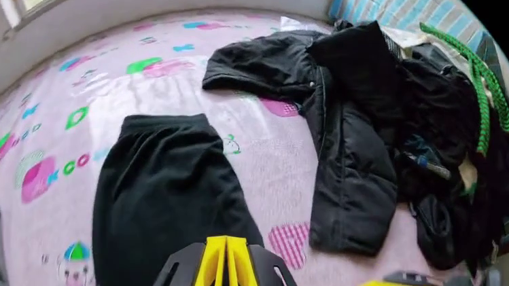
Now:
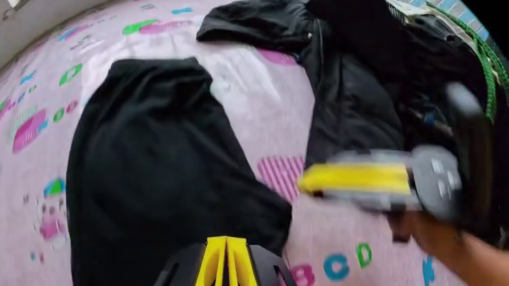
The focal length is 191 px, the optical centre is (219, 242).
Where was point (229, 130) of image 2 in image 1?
[242, 202]
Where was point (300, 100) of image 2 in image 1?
[304, 161]
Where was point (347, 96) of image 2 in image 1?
[347, 154]
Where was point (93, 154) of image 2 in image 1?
[113, 225]
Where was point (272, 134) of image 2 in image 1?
[280, 202]
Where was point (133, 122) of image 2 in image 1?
[151, 194]
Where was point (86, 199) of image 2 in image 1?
[112, 271]
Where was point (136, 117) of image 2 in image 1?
[153, 188]
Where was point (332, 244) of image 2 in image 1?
out of view
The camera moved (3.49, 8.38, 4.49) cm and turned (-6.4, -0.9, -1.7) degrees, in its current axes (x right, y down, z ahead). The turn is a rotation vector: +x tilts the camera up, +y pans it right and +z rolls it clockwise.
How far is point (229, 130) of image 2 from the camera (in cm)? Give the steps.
In image 1: (242, 202)
Lens distortion: too large to triangulate
Estimated depth: about 30.8 cm
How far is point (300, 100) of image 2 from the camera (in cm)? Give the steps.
In image 1: (304, 161)
Lens distortion: too large to triangulate
Estimated depth: about 33.5 cm
